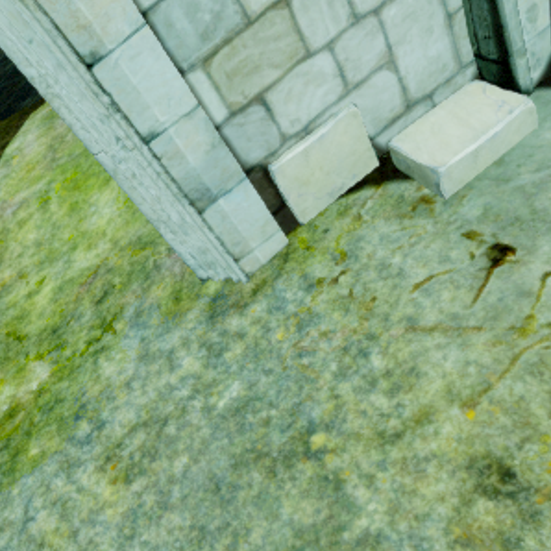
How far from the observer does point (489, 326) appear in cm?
261

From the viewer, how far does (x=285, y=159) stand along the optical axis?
326 cm

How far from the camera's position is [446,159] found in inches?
121

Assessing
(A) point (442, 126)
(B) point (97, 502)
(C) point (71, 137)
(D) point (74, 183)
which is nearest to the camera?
(B) point (97, 502)

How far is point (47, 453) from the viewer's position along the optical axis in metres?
3.34

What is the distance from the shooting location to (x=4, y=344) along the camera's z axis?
4.33 meters

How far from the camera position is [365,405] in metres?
2.63

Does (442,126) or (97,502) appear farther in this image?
(442,126)

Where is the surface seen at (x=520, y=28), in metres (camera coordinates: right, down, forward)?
(1.18, -1.20, 3.08)

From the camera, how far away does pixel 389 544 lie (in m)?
2.21

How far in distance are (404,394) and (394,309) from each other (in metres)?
0.46

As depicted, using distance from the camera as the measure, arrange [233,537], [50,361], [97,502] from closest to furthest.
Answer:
[233,537], [97,502], [50,361]

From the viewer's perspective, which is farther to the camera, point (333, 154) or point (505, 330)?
point (333, 154)

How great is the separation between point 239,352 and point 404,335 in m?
0.90

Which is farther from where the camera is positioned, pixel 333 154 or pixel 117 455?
pixel 333 154

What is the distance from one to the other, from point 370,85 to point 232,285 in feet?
4.45

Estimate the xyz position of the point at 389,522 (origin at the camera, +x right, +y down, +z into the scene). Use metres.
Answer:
(0.42, 0.94, 2.27)

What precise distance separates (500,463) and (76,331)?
2870mm

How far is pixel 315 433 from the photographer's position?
104 inches

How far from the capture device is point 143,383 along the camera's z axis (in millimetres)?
3387

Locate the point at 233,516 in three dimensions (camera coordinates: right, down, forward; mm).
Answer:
(-191, 1067, 2565)

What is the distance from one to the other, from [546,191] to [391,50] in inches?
42.6

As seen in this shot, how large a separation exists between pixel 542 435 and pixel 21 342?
138 inches
